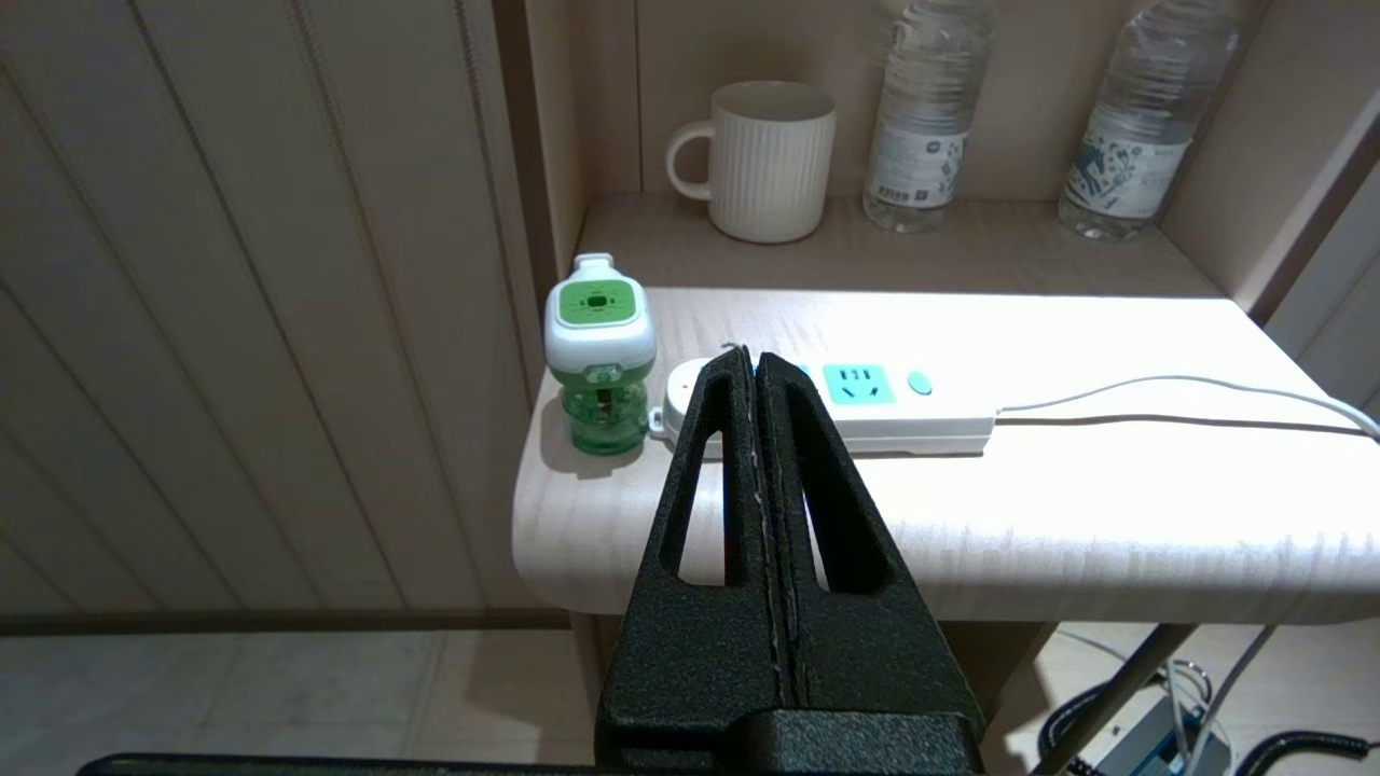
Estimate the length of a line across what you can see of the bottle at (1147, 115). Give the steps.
Physical span ≈ 6.9 cm
Opposite edges: (1100, 93), (1191, 136)
Span in the image = √((1191 − 1100)² + (136 − 93)²) = 101 px
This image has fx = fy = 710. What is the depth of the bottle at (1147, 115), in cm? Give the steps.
Depth = focal length × physical span / span in the image = 710 × 6.9 / 101 = 48.5 cm
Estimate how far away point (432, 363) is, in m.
0.799
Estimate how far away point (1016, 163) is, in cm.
57.8
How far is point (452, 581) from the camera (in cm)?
108.9
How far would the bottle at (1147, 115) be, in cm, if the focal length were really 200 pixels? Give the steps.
Depth = focal length × physical span / span in the image = 200 × 6.9 / 101 = 13.7 cm
